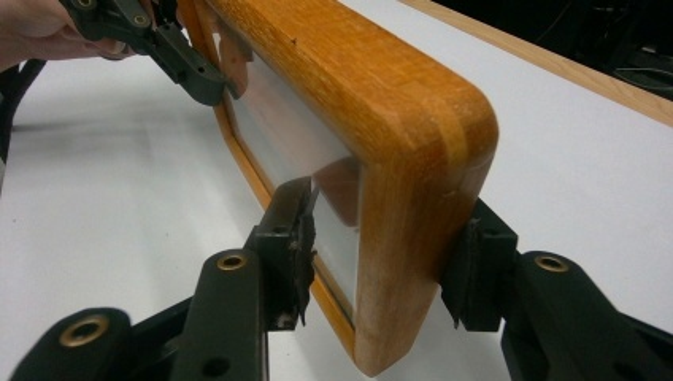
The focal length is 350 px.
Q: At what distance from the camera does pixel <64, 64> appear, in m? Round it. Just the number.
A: 0.41
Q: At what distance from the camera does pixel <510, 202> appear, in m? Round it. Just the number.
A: 0.24
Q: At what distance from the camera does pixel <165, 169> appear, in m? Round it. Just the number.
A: 0.27
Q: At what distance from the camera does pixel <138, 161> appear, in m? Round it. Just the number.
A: 0.28
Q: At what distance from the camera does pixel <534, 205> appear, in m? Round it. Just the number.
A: 0.23
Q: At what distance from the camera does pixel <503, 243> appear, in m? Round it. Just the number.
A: 0.07
